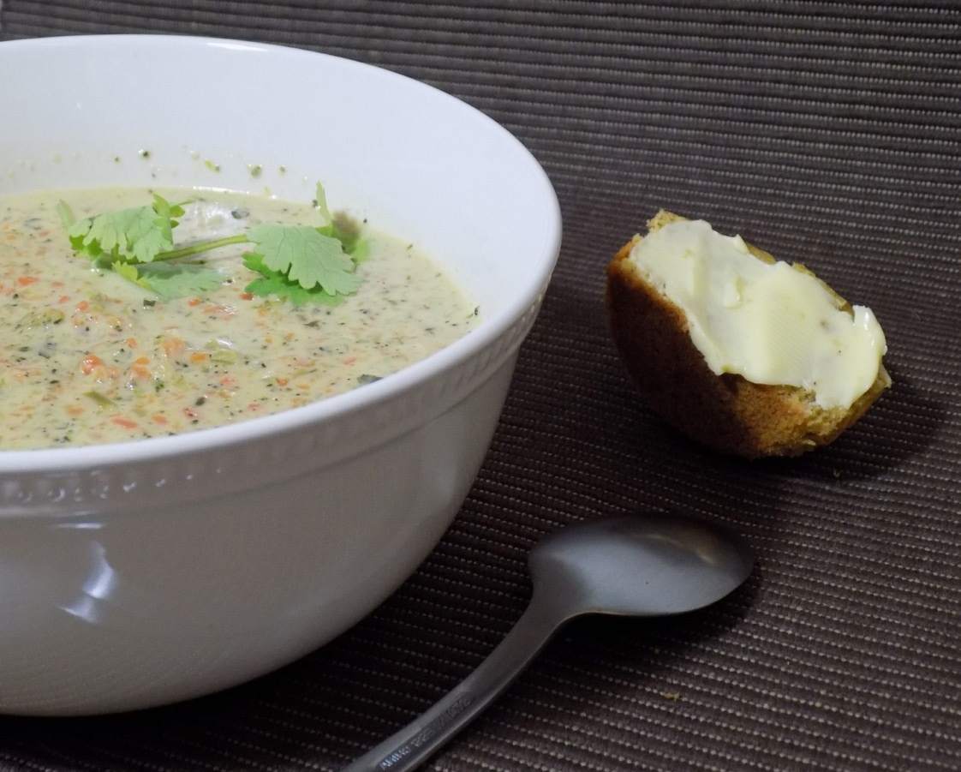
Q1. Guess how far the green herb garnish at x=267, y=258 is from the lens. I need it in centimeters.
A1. 43.8 centimeters

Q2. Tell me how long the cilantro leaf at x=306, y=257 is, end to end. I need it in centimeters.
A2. 3.0 centimeters

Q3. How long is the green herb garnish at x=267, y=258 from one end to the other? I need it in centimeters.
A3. 7.0 centimeters

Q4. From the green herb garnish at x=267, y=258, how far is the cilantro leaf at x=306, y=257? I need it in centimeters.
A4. 0.9 centimeters

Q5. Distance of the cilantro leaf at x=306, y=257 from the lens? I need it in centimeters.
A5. 44.2 centimeters

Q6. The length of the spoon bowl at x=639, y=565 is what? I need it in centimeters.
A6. 5.0 centimeters

